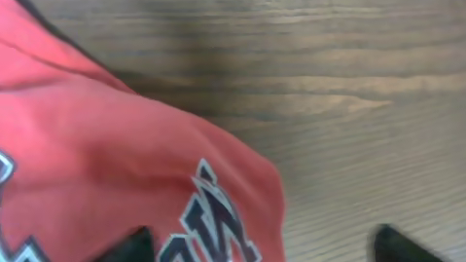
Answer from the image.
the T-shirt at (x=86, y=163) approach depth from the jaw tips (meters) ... 0.06
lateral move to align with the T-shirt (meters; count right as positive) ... -0.09
